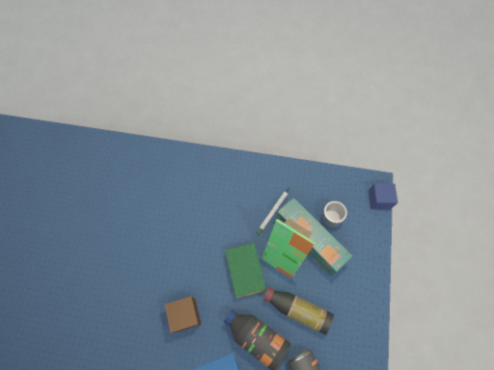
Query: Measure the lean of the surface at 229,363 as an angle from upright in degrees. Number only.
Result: 44
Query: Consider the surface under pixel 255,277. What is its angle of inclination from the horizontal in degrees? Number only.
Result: 0
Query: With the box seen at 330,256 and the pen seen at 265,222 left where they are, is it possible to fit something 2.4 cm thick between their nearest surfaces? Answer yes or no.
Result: no
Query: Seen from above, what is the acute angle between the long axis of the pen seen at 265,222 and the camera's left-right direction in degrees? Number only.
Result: 55
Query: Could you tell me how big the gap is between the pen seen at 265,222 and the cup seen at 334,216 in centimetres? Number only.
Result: 9.3
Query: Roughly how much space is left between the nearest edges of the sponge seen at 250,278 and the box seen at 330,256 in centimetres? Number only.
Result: 8.0
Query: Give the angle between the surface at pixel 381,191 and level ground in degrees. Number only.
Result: 0
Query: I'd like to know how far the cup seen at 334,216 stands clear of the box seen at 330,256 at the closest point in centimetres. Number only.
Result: 2.4
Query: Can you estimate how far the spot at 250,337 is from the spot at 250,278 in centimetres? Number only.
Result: 11.7
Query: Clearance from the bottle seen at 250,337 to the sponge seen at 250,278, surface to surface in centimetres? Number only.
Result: 2.6
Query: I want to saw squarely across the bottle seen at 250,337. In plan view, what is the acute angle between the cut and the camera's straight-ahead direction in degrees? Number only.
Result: 36
